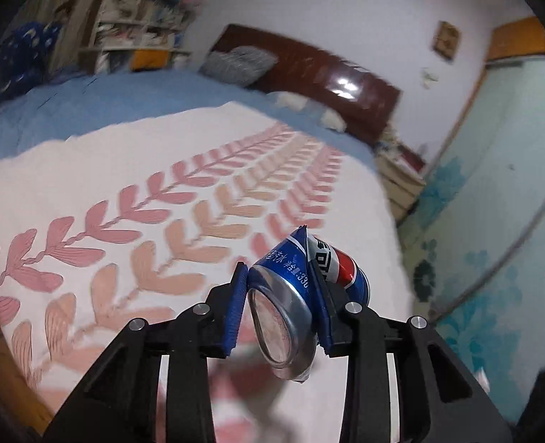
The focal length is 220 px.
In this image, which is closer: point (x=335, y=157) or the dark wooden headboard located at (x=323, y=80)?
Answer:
Point (x=335, y=157).
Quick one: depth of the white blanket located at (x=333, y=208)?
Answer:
546 mm.
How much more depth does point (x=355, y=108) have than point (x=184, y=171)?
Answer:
1134 mm.
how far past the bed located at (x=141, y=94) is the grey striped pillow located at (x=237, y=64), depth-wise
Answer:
661 mm.
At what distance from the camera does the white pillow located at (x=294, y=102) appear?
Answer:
1494 mm.
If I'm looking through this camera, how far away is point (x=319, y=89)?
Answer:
1575 mm.
